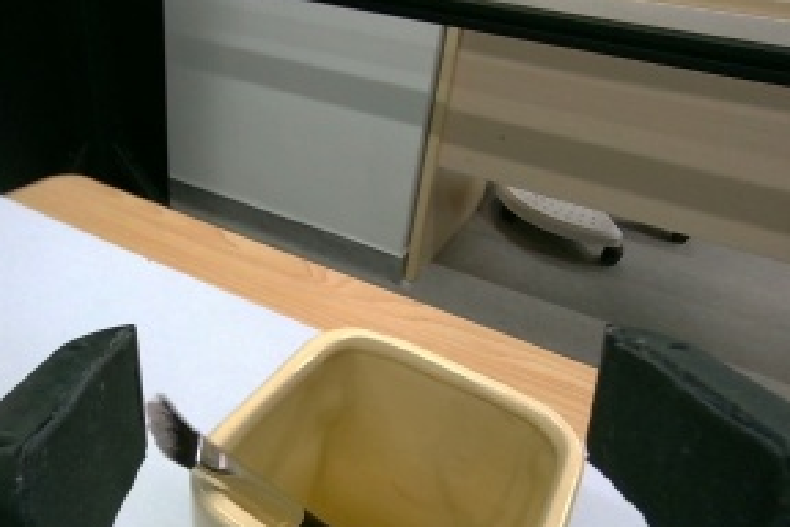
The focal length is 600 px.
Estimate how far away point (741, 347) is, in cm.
145.5
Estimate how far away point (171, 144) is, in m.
1.764
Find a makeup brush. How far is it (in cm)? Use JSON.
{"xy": [182, 443], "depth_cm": 10.9}
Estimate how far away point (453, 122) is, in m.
1.333
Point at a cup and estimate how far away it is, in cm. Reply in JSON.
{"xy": [432, 462], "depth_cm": 19.5}
